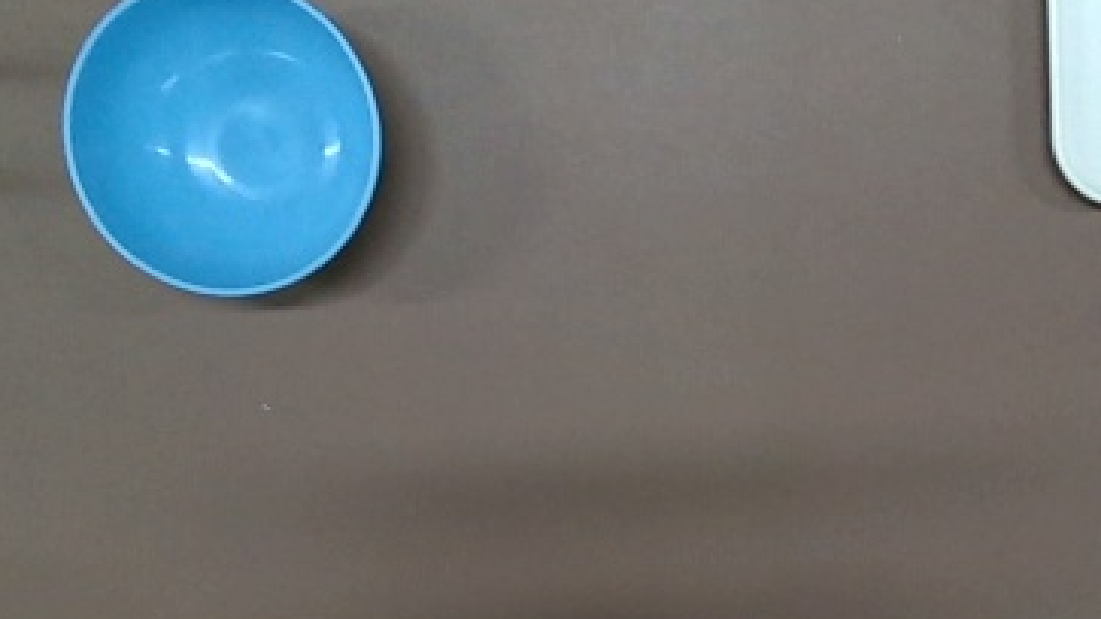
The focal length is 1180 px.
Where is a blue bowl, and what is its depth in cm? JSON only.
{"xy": [222, 125], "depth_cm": 53.2}
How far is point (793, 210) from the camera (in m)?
0.550
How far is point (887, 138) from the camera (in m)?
0.545
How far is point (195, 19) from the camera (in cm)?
50.5
